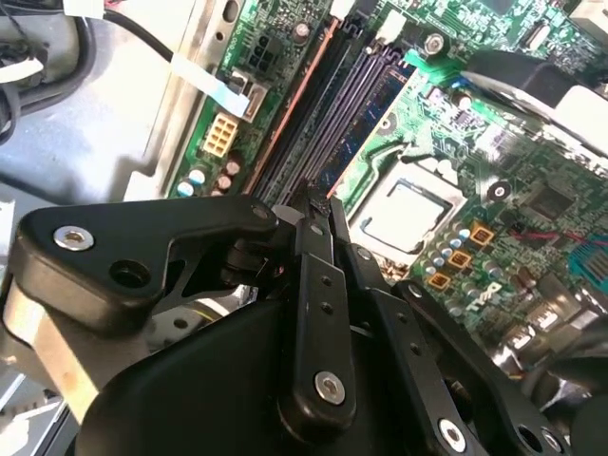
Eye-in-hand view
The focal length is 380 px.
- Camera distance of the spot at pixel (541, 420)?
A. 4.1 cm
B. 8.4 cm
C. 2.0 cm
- B
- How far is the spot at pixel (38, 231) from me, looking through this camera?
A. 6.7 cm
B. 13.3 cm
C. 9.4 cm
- A
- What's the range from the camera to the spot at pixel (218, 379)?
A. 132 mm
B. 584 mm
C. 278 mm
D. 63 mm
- D
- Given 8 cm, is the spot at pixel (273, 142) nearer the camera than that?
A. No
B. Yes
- A
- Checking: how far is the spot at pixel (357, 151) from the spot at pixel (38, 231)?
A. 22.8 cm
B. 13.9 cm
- B
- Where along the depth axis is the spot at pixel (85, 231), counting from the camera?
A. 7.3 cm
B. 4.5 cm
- A
